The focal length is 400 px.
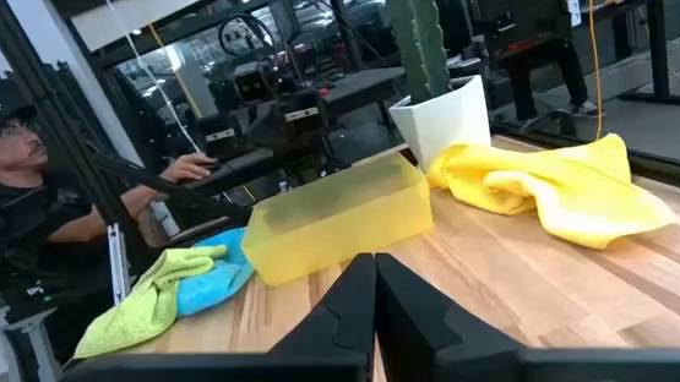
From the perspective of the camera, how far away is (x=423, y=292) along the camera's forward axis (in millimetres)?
80

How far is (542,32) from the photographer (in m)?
2.393

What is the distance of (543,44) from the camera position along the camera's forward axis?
2.423 metres

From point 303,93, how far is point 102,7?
8.894ft

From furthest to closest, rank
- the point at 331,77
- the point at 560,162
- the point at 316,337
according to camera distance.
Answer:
the point at 331,77
the point at 560,162
the point at 316,337

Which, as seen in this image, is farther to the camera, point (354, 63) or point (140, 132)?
point (140, 132)

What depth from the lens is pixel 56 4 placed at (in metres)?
2.540

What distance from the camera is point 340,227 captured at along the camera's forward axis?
1.610 ft

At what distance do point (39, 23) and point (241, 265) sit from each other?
2.736 metres

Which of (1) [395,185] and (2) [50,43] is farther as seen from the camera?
(2) [50,43]

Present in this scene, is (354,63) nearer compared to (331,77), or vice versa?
(331,77)

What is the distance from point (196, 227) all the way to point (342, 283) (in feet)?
2.705

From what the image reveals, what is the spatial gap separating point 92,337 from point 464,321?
0.567 meters

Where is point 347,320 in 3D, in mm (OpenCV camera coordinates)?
(1, 22, 67)

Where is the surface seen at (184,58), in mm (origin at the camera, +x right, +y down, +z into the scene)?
(-1130, -964, 2915)

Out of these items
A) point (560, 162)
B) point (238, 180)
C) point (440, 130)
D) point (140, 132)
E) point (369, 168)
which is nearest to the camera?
point (560, 162)

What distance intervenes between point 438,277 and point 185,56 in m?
2.978

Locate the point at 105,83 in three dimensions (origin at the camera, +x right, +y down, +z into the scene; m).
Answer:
(-1.622, -0.742, 2.766)

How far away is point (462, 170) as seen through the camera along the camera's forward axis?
541mm

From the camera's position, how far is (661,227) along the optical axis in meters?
0.346

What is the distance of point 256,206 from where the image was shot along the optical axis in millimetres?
652

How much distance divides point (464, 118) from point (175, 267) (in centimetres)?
45.5

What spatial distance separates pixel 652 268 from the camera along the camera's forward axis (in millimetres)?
324
